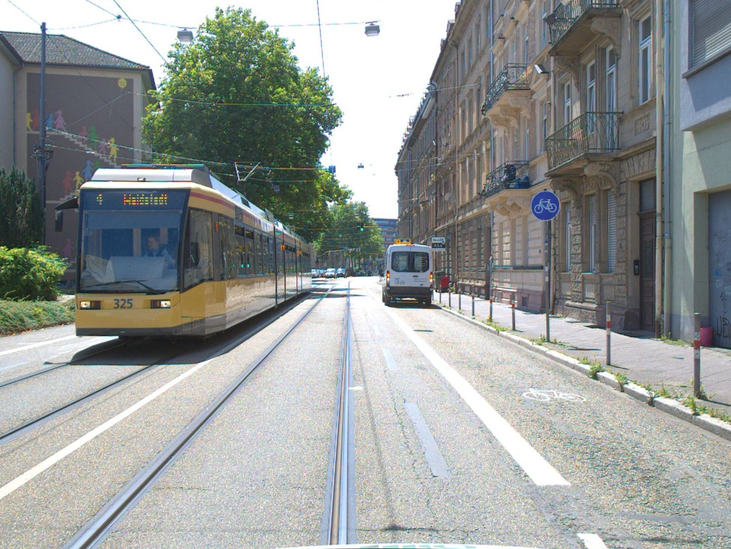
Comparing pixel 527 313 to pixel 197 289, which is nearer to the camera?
pixel 197 289

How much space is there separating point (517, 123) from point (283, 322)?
504 inches

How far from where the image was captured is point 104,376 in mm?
10652

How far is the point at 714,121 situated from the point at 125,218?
10.9 metres

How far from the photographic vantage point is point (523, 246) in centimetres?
2817

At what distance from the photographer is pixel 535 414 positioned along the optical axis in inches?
314

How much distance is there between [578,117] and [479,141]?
1587cm

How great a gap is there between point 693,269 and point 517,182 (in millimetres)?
12810

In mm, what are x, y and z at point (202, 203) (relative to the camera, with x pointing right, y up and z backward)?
(-3074, 1272, -13970)

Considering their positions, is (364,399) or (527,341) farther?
(527,341)

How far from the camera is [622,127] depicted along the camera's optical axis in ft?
58.1

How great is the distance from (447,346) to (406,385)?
546cm

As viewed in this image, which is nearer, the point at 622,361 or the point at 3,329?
the point at 622,361

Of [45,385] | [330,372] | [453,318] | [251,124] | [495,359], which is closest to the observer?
[45,385]

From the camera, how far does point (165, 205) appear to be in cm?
1380

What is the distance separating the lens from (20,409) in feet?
27.4

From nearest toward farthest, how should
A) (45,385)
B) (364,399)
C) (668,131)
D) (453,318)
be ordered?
(364,399) < (45,385) < (668,131) < (453,318)

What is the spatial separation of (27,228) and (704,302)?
29.0 m

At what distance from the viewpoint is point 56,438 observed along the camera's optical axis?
6.76 m

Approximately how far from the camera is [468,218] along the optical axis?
40.2 meters

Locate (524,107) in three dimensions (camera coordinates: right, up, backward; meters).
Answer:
(5.80, 5.78, -26.75)

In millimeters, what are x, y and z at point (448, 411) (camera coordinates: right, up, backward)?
(915, -1441, -8142)

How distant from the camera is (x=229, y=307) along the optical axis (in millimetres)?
15433
